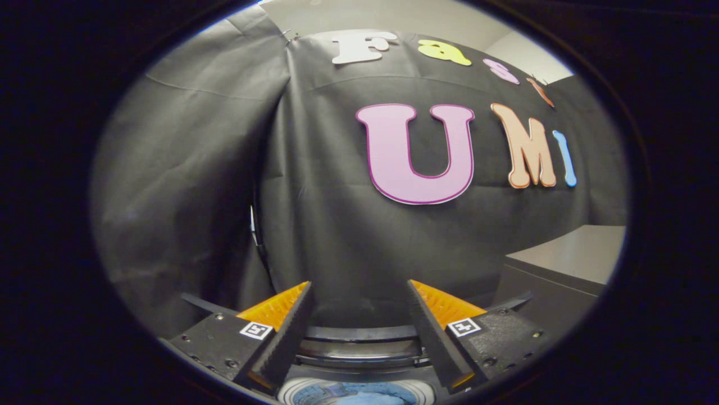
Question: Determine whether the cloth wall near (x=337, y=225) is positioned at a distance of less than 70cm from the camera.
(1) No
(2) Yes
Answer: 2

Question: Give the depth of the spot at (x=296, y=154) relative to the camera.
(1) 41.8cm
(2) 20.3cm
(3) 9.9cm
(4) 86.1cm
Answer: 1

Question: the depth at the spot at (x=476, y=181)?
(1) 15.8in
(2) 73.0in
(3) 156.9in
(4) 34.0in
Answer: 1

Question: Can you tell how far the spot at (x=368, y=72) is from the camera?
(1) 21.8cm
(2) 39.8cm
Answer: 2

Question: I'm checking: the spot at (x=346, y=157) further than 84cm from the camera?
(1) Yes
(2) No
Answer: 2

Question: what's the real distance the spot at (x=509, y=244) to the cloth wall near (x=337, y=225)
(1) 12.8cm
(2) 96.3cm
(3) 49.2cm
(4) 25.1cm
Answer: 3

